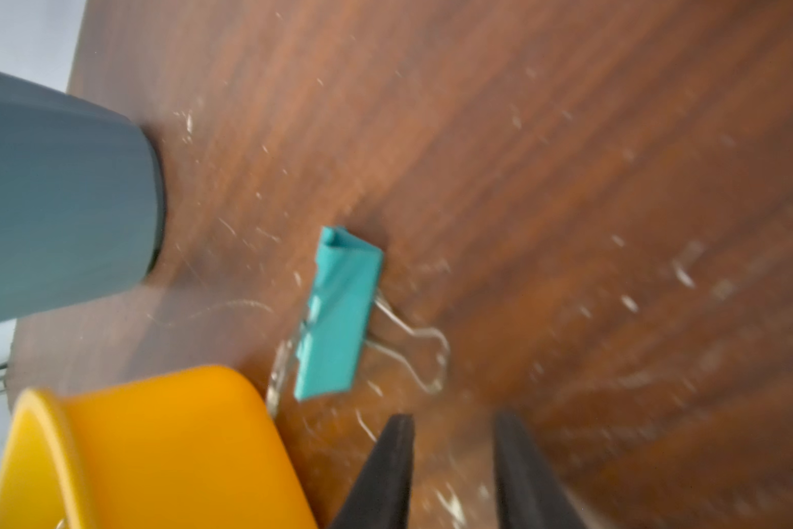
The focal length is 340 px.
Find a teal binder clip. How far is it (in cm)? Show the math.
Location: (325, 344)
Opposite edges: (302, 320), (446, 374)
Size in pixels = sqrt((446 - 302)**2 + (374 - 320)**2) = 154 px
True size ~ 5.1 cm
Depth = focal length * true size / size in pixels = 340 * 5.1 / 154 = 11.3 cm
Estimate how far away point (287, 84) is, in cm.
15.0
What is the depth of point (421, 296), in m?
0.115
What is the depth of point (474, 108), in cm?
10.4
